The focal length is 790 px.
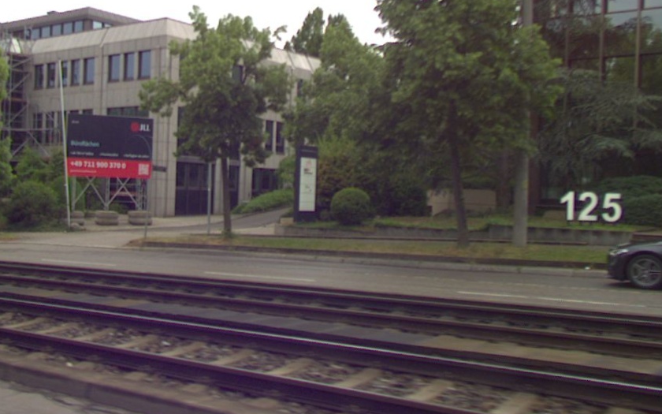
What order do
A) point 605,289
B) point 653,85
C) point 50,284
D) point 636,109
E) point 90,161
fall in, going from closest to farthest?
point 50,284, point 605,289, point 636,109, point 653,85, point 90,161

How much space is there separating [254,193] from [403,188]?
2152 cm

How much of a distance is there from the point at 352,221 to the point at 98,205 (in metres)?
21.1

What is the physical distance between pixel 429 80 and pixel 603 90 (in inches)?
482

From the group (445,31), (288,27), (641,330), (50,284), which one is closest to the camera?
(641,330)

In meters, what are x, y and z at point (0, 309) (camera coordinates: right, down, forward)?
(-4.40, 1.35, 9.99)

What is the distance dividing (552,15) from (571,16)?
1.15 meters

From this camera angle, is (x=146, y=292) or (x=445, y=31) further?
(x=445, y=31)

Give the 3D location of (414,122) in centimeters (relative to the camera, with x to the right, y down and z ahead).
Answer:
(223, -230, 2260)

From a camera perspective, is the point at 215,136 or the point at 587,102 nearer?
the point at 215,136

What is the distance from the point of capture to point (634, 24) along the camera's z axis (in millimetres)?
31957

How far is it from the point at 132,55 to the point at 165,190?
27.5 feet

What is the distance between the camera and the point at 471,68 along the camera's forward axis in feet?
66.5

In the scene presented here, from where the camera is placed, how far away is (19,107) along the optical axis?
5136cm

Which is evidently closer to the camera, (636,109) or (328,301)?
(328,301)

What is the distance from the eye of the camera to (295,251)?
24.7m

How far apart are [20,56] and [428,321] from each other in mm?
48009

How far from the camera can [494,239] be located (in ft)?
87.2

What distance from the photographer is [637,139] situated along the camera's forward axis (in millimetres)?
28913

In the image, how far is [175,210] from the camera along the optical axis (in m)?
45.9

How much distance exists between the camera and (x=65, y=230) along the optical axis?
118 ft

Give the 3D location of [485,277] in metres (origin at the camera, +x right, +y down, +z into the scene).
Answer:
(3.51, 1.58, 19.38)

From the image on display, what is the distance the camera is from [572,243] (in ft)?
81.6
